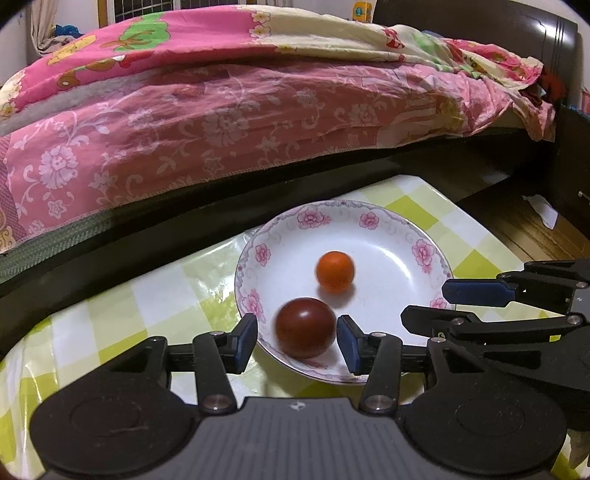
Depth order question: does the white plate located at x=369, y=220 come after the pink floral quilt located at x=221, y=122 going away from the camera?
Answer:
yep
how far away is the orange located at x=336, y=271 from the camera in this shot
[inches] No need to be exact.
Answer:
Close to 9 inches.
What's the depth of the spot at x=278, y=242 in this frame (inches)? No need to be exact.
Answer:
Estimated at 10 inches.
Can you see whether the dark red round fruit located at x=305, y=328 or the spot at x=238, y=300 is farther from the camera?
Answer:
Probably the spot at x=238, y=300.
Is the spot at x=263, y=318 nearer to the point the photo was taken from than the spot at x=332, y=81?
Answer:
yep
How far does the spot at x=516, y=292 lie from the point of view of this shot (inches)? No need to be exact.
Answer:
Around 5 inches.
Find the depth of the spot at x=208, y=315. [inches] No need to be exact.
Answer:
About 9 inches from the camera.
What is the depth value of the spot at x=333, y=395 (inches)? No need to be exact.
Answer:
Close to 7 inches.
